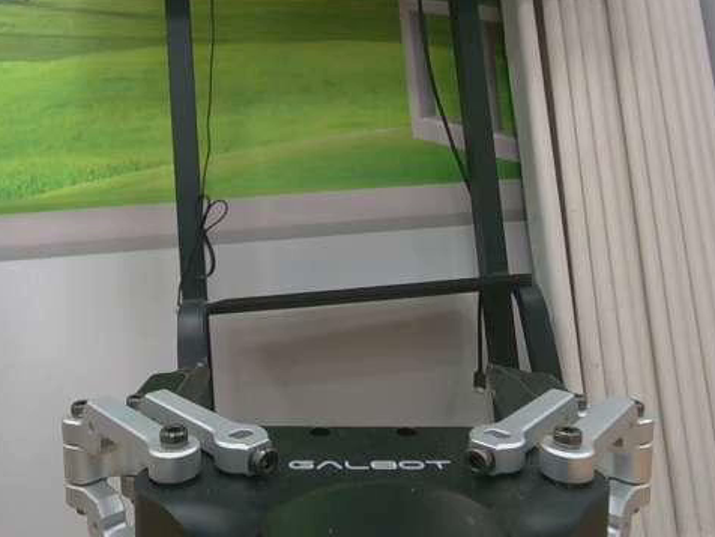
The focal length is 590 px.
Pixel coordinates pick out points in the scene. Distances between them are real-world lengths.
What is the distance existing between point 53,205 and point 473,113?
779mm

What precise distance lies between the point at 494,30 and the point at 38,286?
100.3 centimetres

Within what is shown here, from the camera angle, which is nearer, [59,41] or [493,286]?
[493,286]

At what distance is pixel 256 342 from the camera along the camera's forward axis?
42.52 inches

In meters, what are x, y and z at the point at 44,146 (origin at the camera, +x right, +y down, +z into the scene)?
(-0.575, -0.223, 1.035)

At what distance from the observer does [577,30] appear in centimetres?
107.0

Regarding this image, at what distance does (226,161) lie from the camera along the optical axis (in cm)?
108.8

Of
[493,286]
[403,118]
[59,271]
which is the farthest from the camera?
[403,118]

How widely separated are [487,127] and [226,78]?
495 mm

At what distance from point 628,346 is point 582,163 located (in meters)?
0.33

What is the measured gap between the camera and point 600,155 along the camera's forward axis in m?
1.06

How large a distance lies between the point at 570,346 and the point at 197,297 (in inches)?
24.83

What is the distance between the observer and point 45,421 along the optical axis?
1.02 meters

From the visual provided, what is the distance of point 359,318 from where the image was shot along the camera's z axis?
1113mm

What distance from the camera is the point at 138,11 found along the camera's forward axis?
3.530ft

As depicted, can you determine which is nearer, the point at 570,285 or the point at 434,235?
the point at 570,285

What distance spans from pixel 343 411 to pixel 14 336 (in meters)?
0.60

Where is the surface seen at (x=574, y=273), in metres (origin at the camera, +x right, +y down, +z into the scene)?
(0.373, 0.007, 1.042)

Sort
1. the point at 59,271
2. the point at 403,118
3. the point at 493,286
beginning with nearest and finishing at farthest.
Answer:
the point at 493,286
the point at 59,271
the point at 403,118

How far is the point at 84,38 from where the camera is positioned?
105.6 centimetres

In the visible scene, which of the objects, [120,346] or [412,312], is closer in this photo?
[120,346]

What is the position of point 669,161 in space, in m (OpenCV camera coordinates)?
(0.556, -0.192, 1.076)

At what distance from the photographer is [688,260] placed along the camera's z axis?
3.505ft
